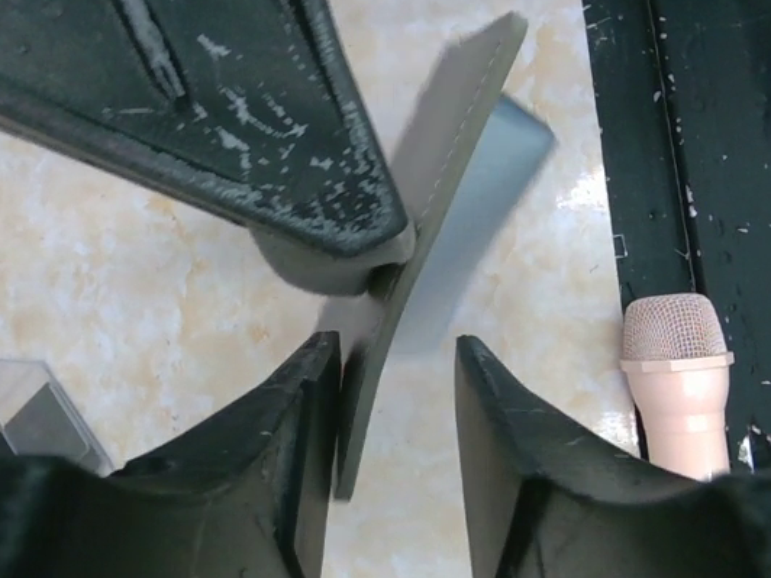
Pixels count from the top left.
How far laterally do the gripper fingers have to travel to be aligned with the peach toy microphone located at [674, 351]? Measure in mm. 127mm to the right
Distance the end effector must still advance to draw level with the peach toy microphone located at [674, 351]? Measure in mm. 73mm
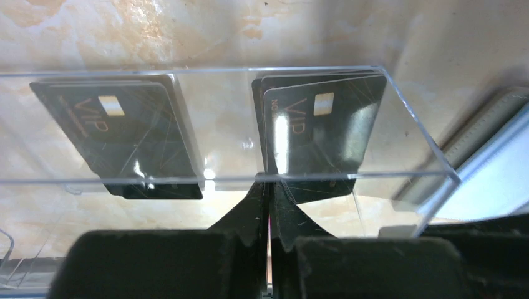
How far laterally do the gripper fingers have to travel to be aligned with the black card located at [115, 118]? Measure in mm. 78mm to the left
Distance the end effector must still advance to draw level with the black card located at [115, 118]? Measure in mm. 18mm
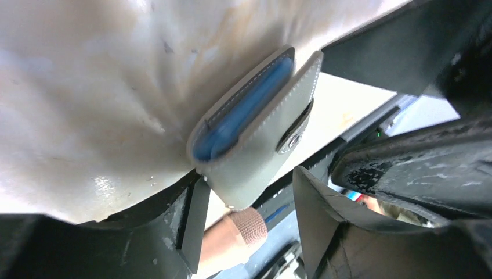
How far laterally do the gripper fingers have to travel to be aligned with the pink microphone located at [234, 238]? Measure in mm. 14mm to the left
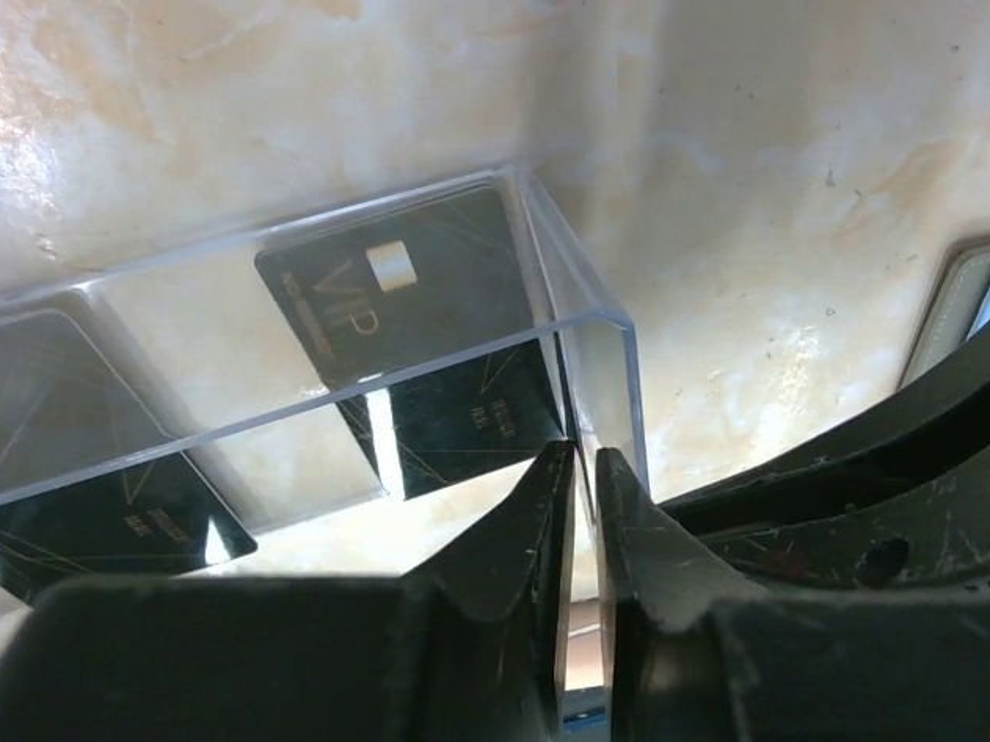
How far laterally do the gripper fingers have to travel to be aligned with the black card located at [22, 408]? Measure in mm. 124mm to the left
